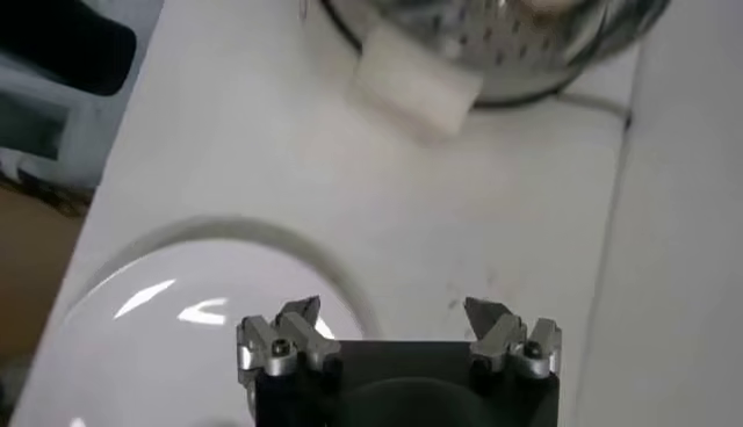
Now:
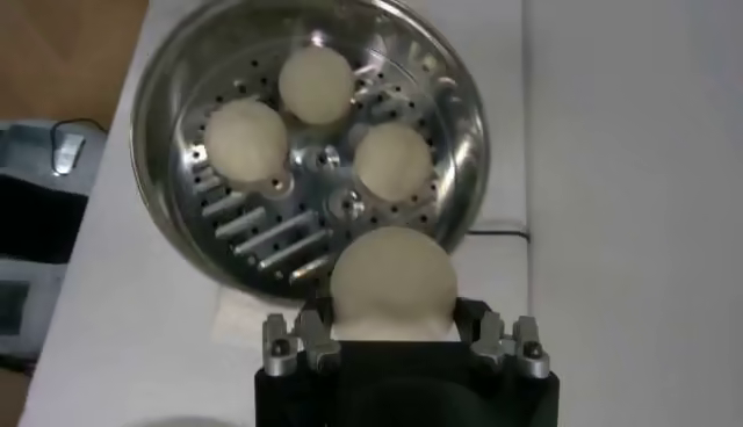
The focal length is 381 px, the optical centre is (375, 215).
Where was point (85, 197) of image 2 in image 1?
[128, 29]
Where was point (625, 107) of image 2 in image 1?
out of view
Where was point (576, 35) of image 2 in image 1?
out of view
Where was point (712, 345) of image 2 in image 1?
out of view
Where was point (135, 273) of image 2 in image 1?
[218, 66]
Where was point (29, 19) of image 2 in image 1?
out of view
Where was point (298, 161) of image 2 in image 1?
out of view
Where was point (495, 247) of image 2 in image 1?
[592, 121]
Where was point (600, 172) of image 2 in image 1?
out of view
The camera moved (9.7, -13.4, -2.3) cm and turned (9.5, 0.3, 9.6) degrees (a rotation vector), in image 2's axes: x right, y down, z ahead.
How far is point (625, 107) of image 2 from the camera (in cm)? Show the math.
Match in image 1: out of view, so can't triangulate
Depth by eye ≈ 42.7 cm
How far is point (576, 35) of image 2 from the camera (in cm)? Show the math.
Match in image 1: out of view, so can't triangulate
Depth by eye ≈ 53.2 cm
